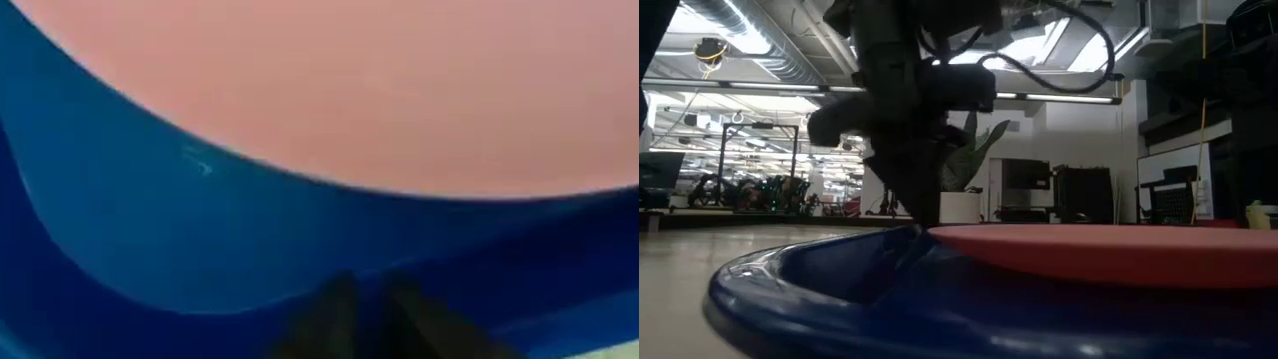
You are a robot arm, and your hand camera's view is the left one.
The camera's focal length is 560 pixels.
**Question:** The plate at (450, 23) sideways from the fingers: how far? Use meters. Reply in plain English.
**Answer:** Centering the tool tip on the plate at (450, 23) calls for a sideways translation of 0.018m right.

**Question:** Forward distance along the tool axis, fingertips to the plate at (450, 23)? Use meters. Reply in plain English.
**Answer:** Depth-wise, along the approach, the plate at (450, 23) lies in front of the fingers by 0.023m.

